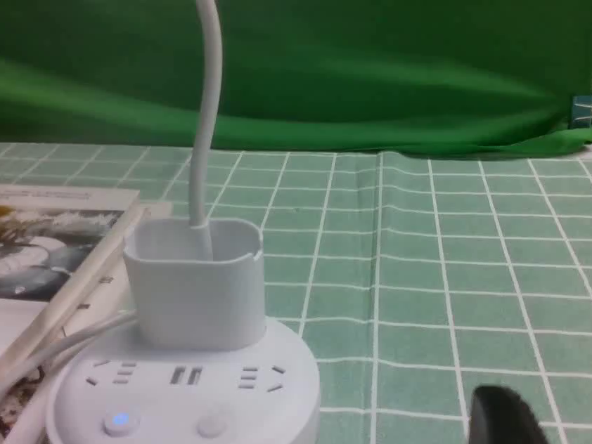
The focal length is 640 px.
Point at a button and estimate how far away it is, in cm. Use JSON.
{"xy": [121, 422], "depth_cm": 29.5}
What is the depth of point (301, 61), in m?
0.647
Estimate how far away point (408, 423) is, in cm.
34.1
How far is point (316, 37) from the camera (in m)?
0.634
